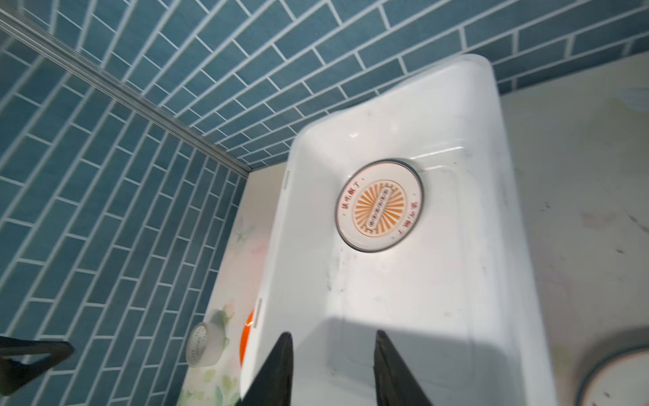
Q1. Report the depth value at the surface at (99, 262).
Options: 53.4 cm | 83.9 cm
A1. 53.4 cm

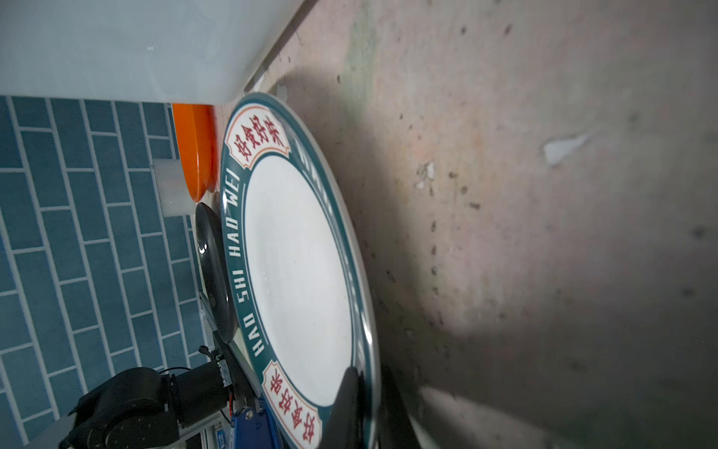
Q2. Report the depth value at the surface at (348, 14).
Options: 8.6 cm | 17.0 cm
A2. 8.6 cm

